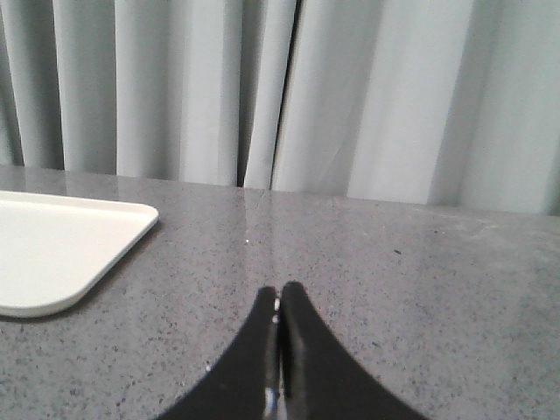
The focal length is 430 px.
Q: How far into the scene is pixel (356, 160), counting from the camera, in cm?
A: 65.3 cm
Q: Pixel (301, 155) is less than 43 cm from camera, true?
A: no
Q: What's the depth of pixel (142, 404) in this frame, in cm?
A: 23.5 cm
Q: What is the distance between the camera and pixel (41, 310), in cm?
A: 29.7 cm
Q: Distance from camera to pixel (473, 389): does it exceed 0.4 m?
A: no
